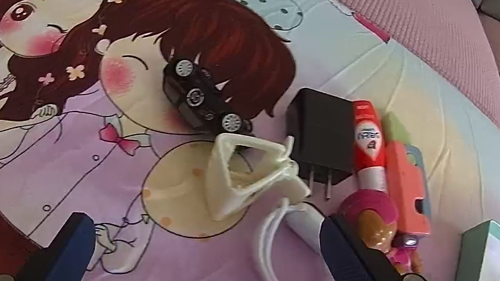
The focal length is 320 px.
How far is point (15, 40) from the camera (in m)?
0.208
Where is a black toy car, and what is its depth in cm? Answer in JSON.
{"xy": [190, 89], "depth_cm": 18.5}
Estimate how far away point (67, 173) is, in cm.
17.4
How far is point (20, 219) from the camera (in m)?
0.152
